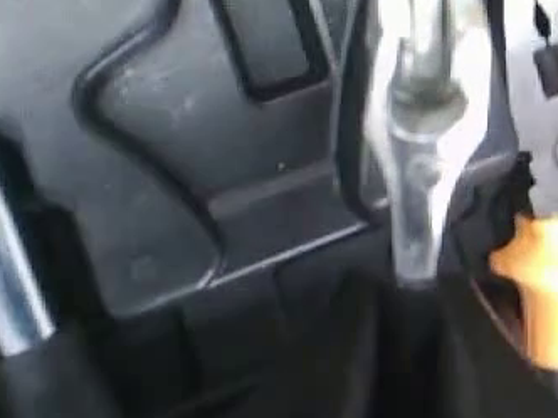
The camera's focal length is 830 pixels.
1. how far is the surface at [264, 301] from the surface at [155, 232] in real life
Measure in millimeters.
28
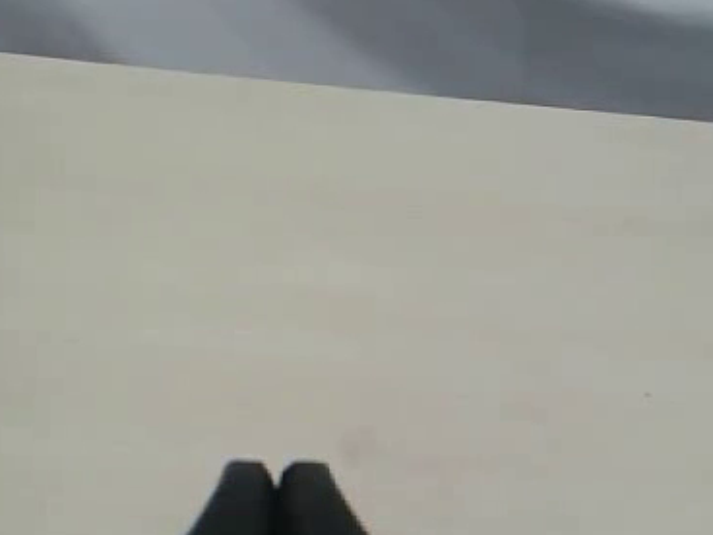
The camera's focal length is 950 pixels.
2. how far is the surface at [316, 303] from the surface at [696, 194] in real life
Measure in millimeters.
270
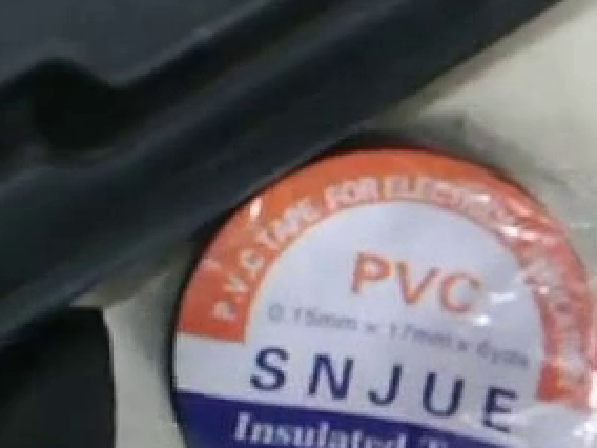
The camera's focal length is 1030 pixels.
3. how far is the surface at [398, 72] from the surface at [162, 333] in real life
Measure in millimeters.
53
